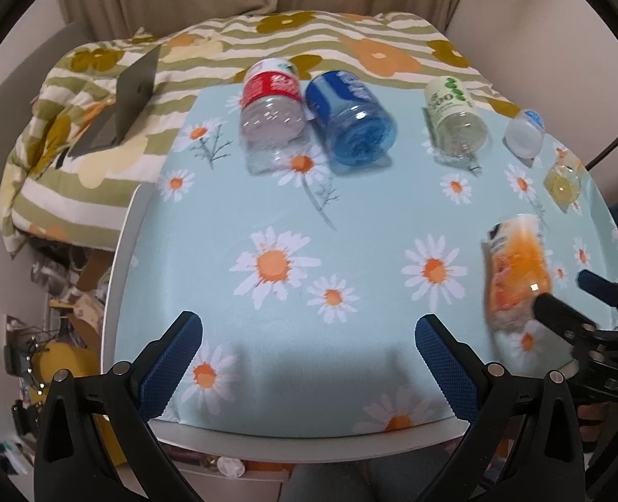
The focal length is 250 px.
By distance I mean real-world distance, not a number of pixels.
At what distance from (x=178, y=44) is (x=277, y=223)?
1037 mm

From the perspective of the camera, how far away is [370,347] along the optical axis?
0.170 m

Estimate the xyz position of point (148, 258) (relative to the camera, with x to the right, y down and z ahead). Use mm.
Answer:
(-131, 7, 178)

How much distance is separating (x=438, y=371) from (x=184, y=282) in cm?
18.1

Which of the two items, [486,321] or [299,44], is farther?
[299,44]

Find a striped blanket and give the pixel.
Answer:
(84, 112)

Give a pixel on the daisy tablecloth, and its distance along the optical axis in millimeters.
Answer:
[311,220], 209 millimeters

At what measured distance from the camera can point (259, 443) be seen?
134 millimetres

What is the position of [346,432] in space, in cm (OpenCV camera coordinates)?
(2.6, 12.8, 14.4)

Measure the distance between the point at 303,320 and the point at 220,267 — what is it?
0.249 ft

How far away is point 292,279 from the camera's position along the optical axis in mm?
189

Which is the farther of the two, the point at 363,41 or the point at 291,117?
the point at 363,41

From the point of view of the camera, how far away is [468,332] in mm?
173

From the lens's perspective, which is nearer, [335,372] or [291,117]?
[335,372]

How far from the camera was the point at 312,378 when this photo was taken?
0.161m

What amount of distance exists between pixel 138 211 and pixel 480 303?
30.3cm

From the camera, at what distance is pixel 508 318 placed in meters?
0.154

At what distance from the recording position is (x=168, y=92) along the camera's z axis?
58.5cm

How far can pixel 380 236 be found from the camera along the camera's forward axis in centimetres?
20.5
